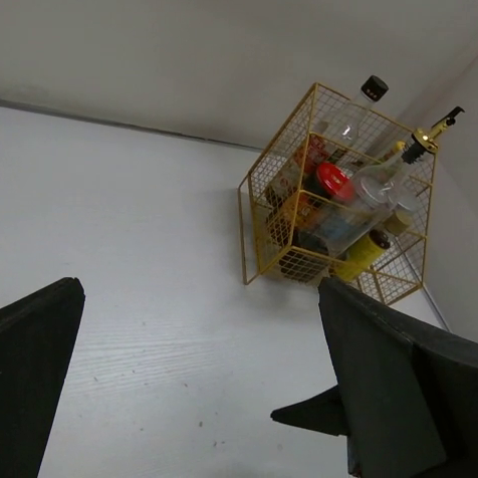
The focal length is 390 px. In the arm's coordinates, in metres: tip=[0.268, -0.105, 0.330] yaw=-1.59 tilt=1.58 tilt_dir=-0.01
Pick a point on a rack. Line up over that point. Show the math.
Rack: pixel (298, 266)
Where the gripper would land: (63, 454)
Error right in the picture ≈ 0.261 m
Error up in the picture ≈ 0.259 m
Picture right, in the arm's axes = (cos(yaw), sin(yaw)) = (cos(-1.59), sin(-1.59)) = (-0.019, -1.000)
Picture up, in the arm's axes = (-sin(yaw), cos(yaw)) = (1.000, -0.019)
Move = error right * picture right + error up * picture up = 0.261 * (-0.019, -1.000) + 0.259 * (1.000, -0.019) = (0.254, -0.266) m
New position = tip + move = (0.268, -0.105) + (0.254, -0.266) = (0.522, -0.371) m
Length of the move = sqrt(0.254^2 + (-0.266)^2) = 0.368 m
Lined up to begin with (within 0.02 m)? 0.368 >= 0.02, so no
